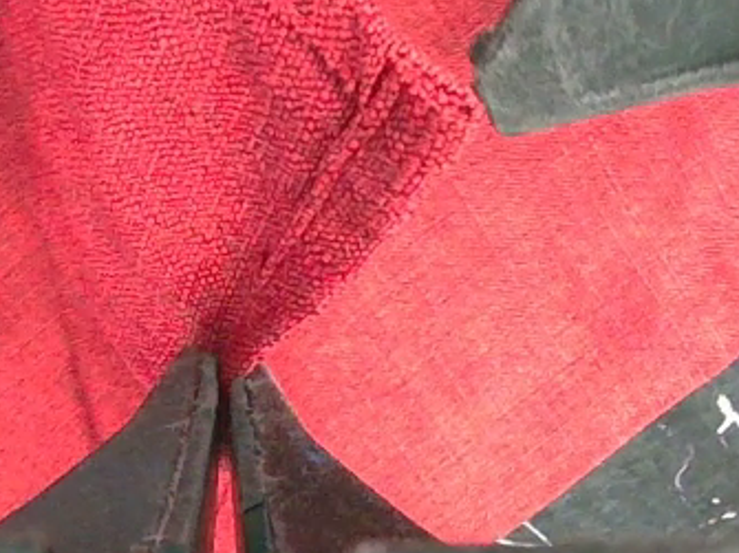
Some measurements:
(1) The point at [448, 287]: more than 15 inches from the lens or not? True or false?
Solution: false
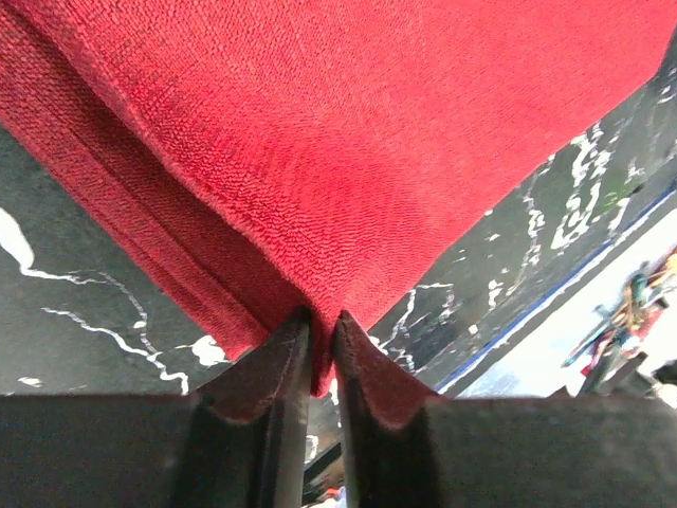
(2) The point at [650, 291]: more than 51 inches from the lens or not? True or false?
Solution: false
